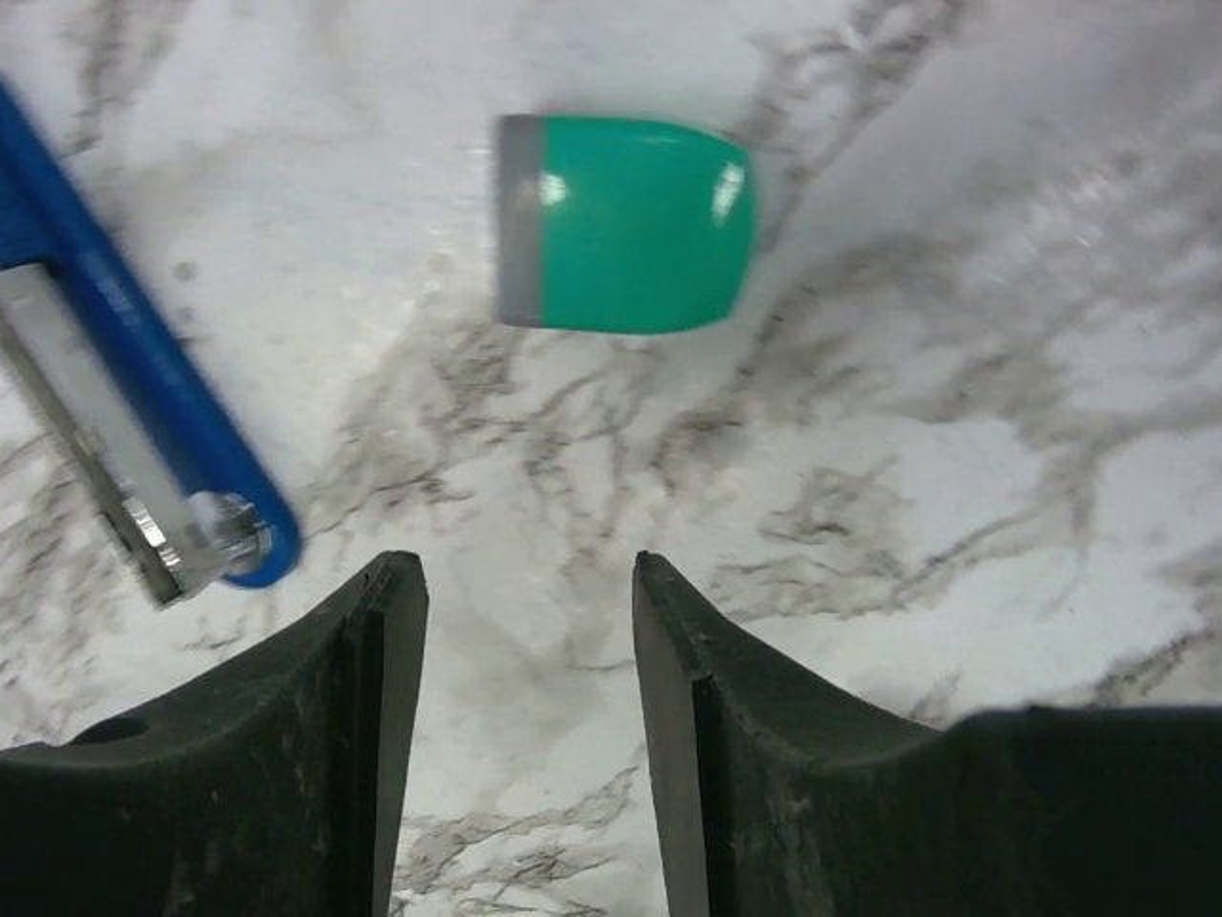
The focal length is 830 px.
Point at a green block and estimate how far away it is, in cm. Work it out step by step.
Pixel: (625, 218)
Endpoints: (498, 221), (755, 231)
Size in the image = √((755 − 498)² + (231 − 221)²) = 257 px
Real size ≈ 5.2 cm
Depth = focal length × real size ÷ size in the image = 830 × 5.2 ÷ 257 = 16.8 cm
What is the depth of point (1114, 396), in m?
0.17
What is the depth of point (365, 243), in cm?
20.3
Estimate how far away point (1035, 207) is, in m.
0.16
